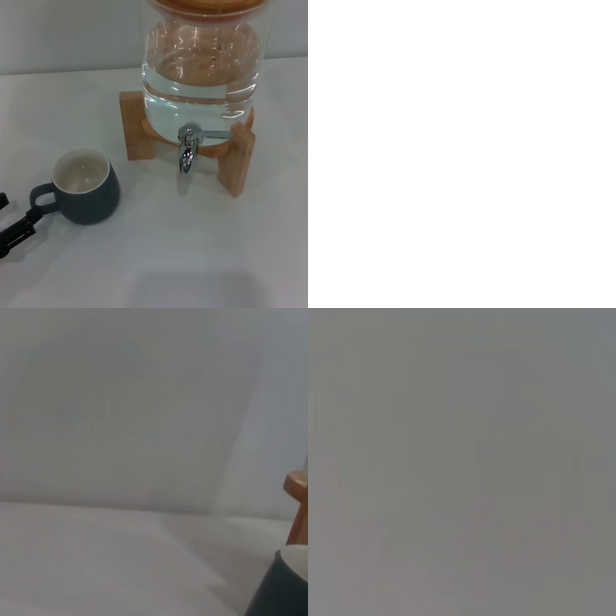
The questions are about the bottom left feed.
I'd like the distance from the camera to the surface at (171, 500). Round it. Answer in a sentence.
It's roughly 0.59 meters from the lens.

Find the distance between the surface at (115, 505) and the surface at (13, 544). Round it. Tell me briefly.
roughly 0.18 meters

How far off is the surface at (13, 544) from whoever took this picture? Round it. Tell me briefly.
Estimated at 0.38 meters.

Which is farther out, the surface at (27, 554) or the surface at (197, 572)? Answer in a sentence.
The surface at (197, 572) sits farther back.

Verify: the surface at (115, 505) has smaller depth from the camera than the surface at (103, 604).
no

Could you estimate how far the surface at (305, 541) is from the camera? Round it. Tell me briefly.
Estimated at 0.35 meters.

